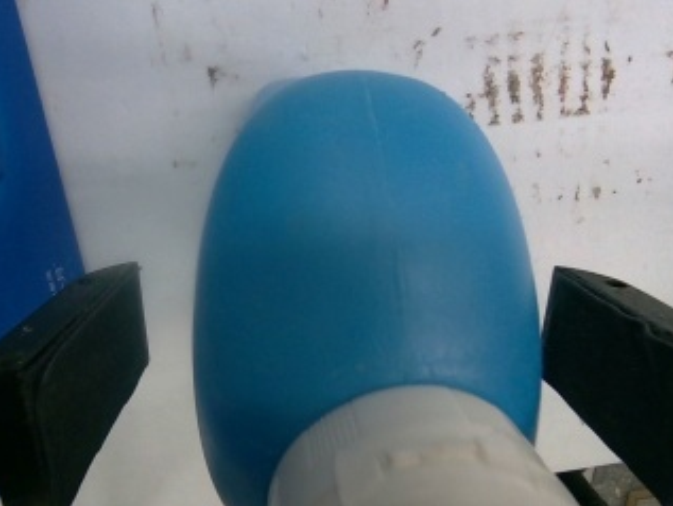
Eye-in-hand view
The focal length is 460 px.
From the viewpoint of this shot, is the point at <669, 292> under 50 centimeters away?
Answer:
yep
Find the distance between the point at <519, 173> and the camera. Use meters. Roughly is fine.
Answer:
0.23 meters
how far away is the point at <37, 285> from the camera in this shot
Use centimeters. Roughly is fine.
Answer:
16 centimeters
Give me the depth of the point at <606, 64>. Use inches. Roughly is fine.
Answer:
9 inches
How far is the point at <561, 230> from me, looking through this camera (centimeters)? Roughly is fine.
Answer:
25 centimeters
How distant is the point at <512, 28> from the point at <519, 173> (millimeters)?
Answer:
66 millimeters
